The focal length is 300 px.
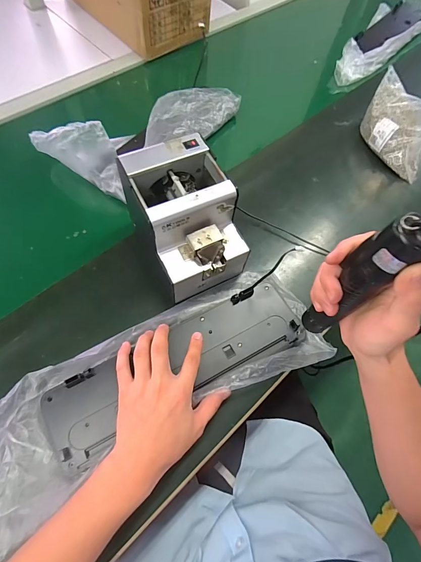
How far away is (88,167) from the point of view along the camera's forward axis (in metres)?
0.55

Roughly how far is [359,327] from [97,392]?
328mm

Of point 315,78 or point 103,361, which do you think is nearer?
point 103,361

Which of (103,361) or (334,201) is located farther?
(334,201)

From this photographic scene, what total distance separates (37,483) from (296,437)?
1.291ft

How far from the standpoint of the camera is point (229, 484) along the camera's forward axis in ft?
1.57

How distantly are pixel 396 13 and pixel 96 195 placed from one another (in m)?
1.04

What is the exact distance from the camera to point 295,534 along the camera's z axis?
1.281 ft

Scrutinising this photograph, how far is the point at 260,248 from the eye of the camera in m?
0.54

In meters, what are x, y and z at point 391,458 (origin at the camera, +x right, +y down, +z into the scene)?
(0.212, 0.207, 0.356)

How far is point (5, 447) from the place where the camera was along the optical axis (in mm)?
362

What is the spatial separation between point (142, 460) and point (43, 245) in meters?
1.37

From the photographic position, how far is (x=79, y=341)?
17.79 inches

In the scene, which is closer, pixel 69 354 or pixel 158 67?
pixel 69 354

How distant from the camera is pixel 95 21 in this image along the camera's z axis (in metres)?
0.80

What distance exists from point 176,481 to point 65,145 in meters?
0.54

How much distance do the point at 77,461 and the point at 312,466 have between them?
355 millimetres

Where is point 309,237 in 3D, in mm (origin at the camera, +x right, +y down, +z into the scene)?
(182, -80, 560)

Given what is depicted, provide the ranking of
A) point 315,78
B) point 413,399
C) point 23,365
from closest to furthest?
point 413,399 → point 23,365 → point 315,78

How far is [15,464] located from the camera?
14.31 inches

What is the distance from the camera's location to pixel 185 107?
649mm

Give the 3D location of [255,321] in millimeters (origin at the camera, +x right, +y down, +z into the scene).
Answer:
(68, 61, 461)

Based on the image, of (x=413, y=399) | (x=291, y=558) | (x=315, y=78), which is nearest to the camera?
(x=413, y=399)
